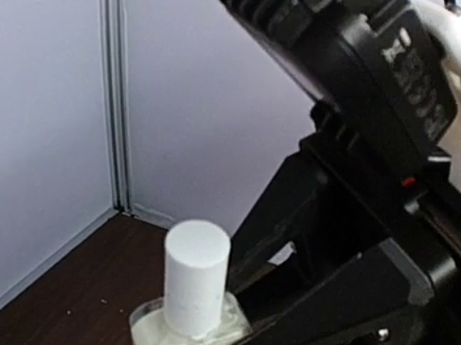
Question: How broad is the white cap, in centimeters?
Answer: 1.5 centimeters

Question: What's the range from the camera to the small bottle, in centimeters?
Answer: 11.7 centimeters

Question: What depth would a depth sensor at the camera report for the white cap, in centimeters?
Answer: 10.4 centimeters

